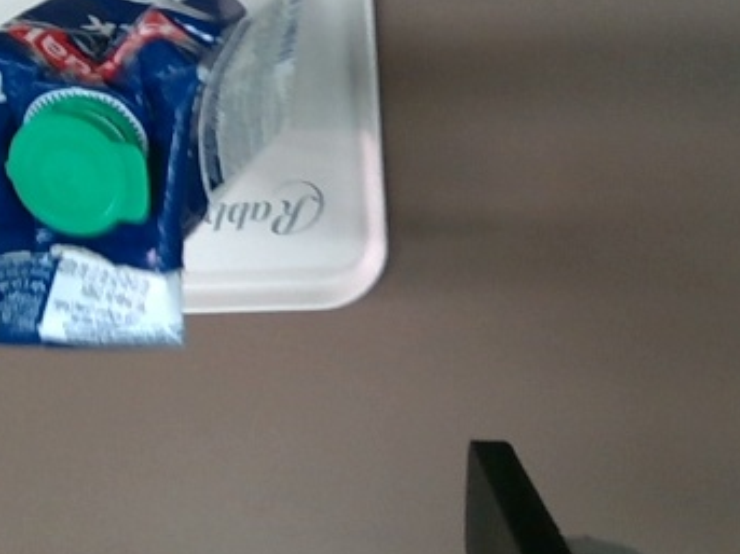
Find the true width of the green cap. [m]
0.034
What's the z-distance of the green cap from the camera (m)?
0.196
